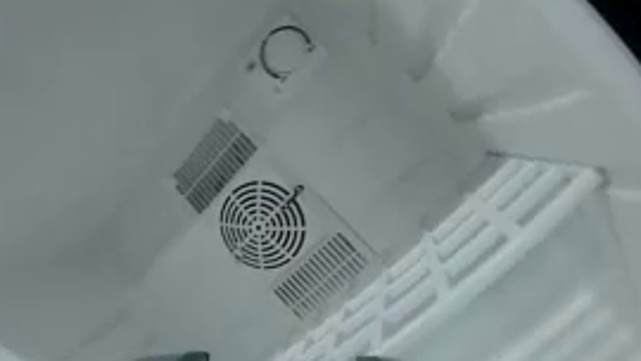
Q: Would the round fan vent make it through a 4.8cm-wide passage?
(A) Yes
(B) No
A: (B)
